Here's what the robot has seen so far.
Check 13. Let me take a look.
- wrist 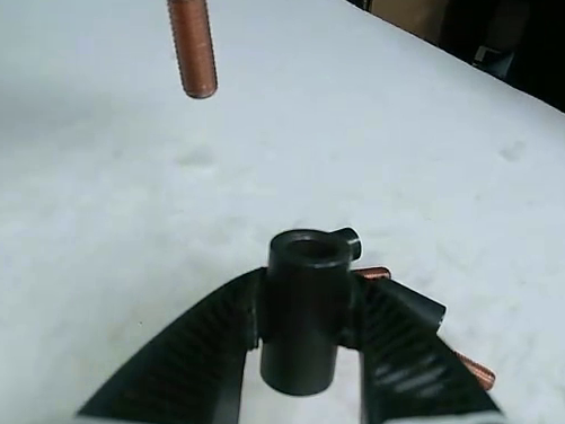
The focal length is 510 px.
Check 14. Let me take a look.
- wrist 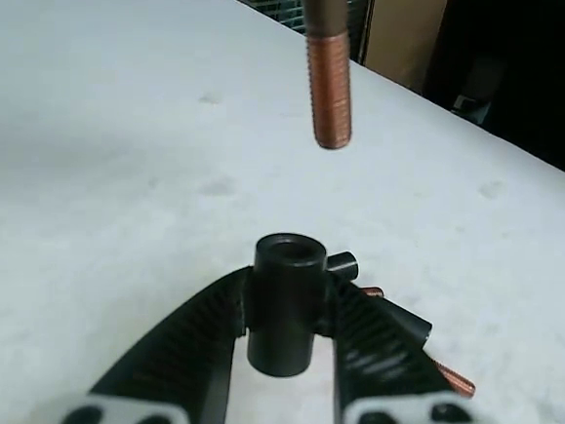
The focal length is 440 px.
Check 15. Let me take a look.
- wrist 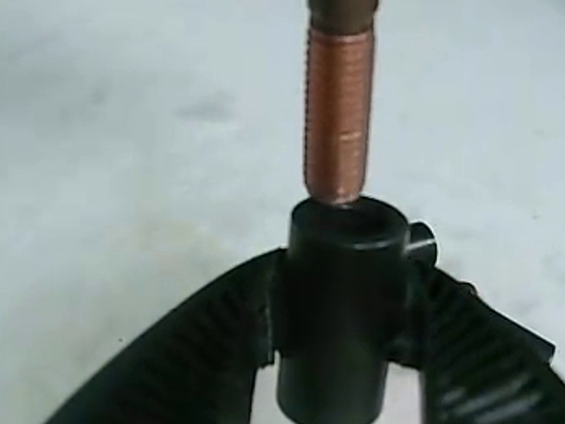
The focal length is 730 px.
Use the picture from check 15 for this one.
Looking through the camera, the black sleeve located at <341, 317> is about 0.12 m away.
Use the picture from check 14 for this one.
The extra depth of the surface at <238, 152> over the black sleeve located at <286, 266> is 0.21 m.
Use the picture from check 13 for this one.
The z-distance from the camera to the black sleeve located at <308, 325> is 0.12 m.
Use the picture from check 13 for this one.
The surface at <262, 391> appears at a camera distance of 0.20 m.
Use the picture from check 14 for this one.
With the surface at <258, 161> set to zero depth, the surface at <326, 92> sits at -0.23 m.
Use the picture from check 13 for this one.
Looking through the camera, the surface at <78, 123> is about 0.30 m away.
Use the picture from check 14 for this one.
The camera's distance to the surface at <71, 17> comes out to 0.45 m.
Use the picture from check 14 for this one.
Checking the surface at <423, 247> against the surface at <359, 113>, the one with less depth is the surface at <423, 247>.
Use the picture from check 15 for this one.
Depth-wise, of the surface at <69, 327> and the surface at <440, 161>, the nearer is the surface at <69, 327>.
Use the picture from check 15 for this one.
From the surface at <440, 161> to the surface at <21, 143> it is 0.16 m.
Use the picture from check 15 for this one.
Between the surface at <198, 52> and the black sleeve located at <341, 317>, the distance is 0.22 m.
